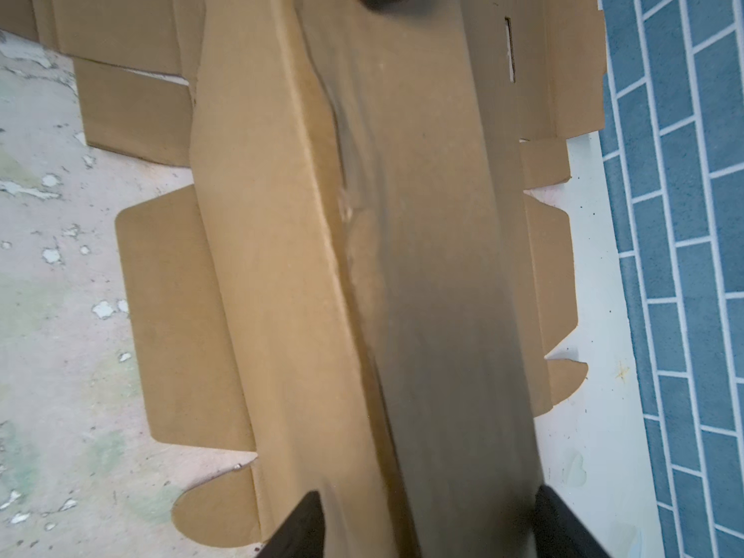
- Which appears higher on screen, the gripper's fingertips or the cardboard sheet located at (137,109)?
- the cardboard sheet located at (137,109)
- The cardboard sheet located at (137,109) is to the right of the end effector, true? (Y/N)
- N
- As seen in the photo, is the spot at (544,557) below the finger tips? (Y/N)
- Y
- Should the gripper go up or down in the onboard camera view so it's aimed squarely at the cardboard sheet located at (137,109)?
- up
